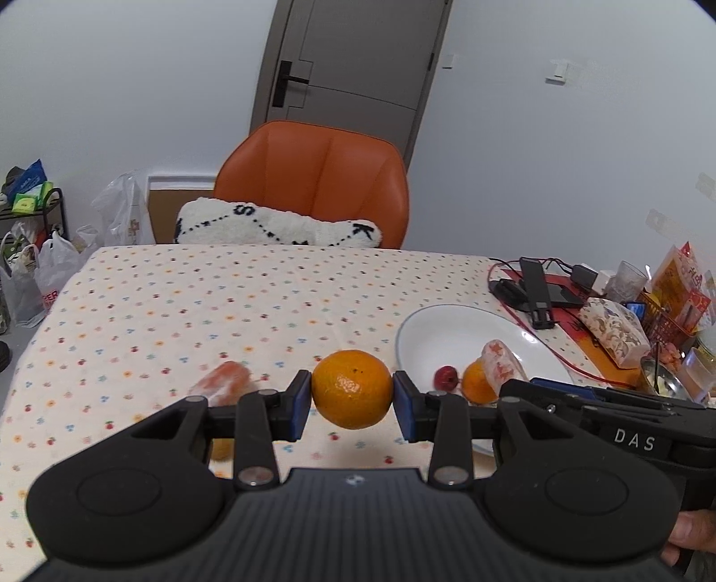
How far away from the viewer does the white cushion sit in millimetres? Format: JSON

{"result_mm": 722}

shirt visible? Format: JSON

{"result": false}

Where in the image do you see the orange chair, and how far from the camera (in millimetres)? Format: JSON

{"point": [318, 179], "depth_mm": 808}

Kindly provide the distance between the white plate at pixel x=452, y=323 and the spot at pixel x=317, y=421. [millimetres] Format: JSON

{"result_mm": 194}

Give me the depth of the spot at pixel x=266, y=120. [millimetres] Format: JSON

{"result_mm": 1404}

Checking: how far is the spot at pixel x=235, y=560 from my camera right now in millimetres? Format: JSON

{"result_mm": 36}

